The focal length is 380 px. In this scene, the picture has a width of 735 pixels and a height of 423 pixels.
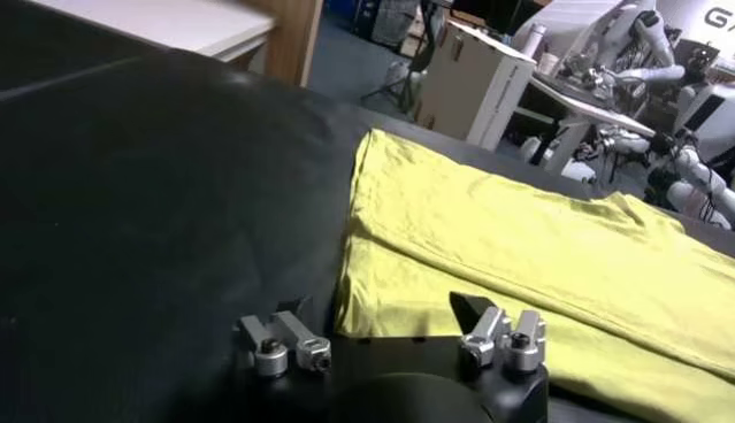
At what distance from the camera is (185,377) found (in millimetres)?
174

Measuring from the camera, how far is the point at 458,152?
535 millimetres

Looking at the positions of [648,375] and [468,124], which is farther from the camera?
[468,124]

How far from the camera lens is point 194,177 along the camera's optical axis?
30.1 cm

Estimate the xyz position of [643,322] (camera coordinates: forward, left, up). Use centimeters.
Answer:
(32.1, -23.8, -9.5)

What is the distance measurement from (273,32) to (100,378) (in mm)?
1058

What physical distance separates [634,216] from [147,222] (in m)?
0.574

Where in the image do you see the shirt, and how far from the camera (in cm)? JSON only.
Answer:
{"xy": [518, 230], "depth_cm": 39.1}

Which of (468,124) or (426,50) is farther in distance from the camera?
(426,50)

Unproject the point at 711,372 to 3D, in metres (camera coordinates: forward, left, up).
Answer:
(0.293, -0.270, -0.127)

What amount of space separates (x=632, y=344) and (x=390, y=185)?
0.243 metres

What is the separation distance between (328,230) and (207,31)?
0.580 m

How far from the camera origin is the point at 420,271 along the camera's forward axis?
0.284 meters

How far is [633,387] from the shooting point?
0.243 m

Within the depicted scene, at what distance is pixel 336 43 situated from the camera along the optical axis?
16.429ft

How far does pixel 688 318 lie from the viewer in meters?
0.352

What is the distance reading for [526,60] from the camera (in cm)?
109.4
